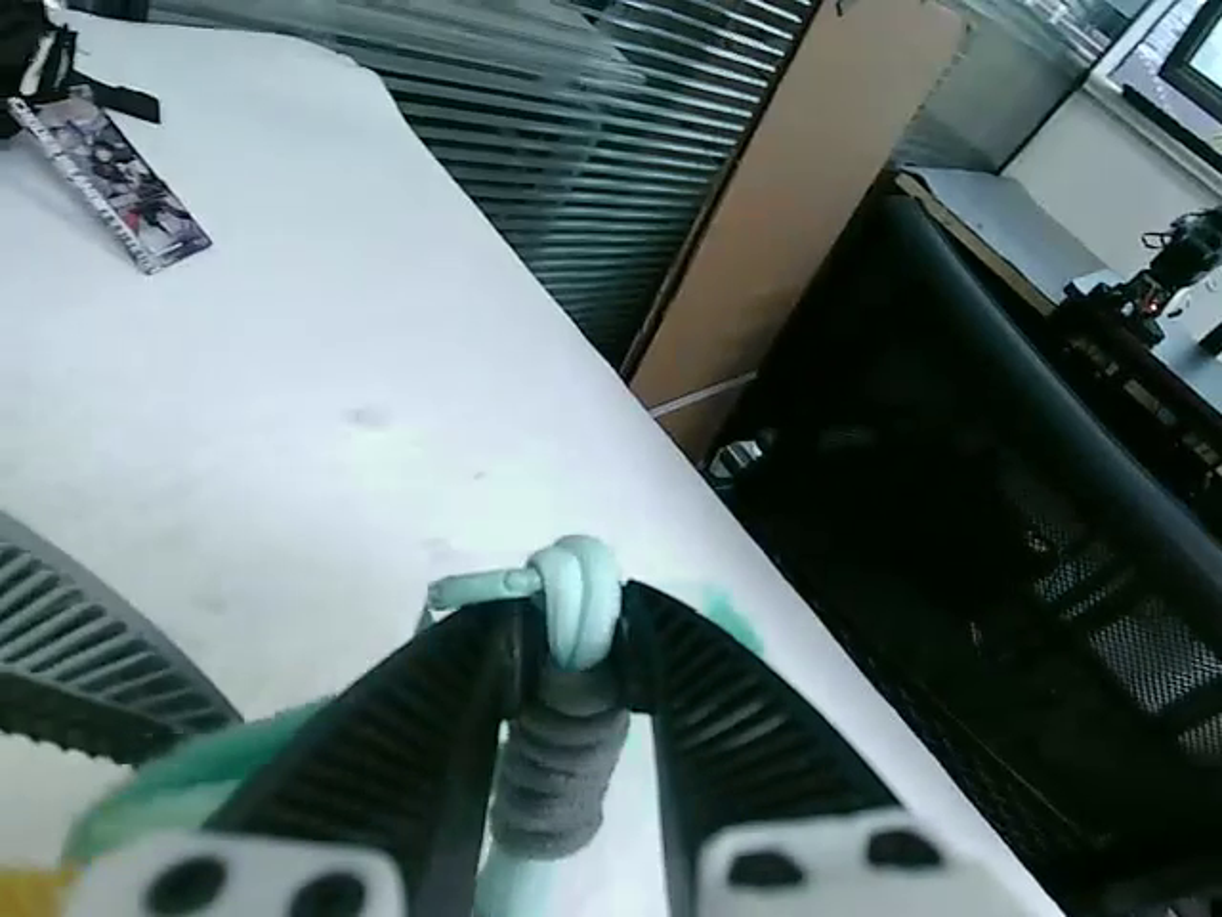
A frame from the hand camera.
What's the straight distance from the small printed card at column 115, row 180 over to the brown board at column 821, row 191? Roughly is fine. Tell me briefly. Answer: Somewhere around 94 cm.
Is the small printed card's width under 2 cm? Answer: No.
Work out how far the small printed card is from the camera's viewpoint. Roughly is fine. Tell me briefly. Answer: Depth: 48 cm.
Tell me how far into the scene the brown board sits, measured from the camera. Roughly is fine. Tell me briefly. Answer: Somewhere near 121 cm.
